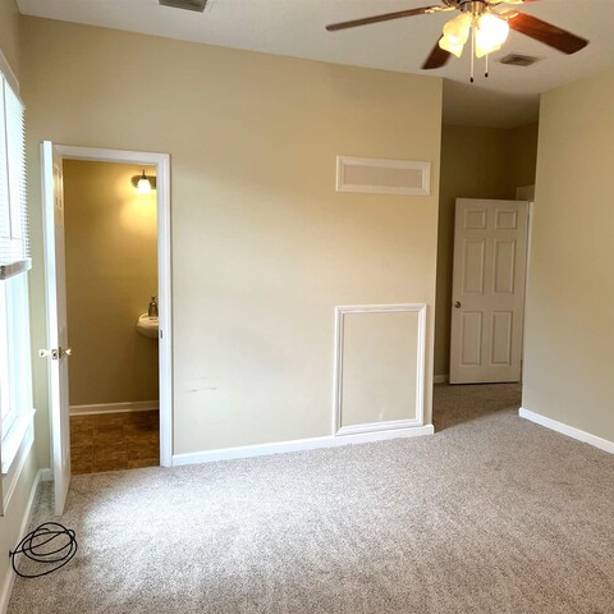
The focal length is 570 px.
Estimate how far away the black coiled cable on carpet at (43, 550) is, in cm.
274.6
